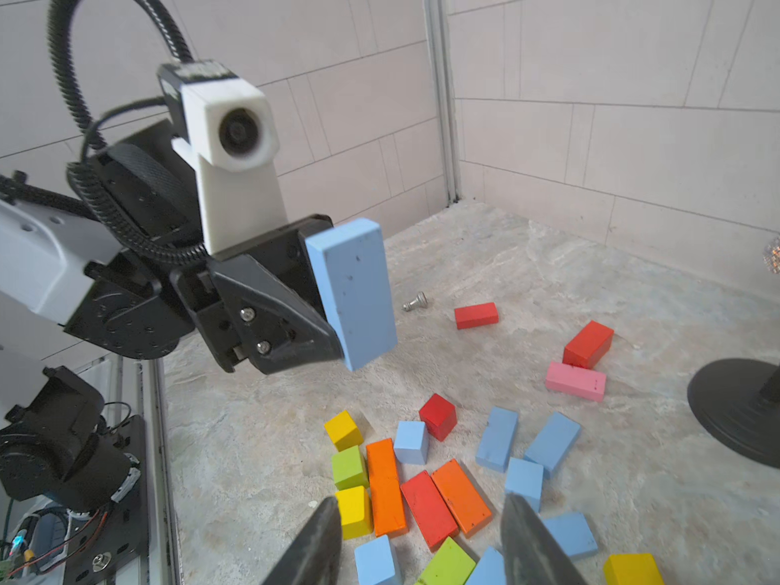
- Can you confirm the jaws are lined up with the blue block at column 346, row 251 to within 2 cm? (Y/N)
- N
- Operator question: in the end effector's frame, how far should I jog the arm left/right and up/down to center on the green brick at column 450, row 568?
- Shift 2.2 cm to the right and 20.8 cm down.
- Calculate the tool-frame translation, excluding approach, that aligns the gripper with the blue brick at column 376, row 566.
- Aligning the claw with the blue brick at column 376, row 566 in gripper coordinates takes 3.8 cm to the left and 20.3 cm down.
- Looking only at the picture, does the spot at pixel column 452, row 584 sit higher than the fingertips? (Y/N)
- N.
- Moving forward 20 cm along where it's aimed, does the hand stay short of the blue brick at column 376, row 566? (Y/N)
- N
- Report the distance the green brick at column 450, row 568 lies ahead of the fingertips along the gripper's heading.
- Something like 9.9 cm.
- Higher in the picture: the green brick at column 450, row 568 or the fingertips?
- The fingertips are higher in the picture.
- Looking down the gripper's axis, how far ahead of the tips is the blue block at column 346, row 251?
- Close to 7.2 cm.
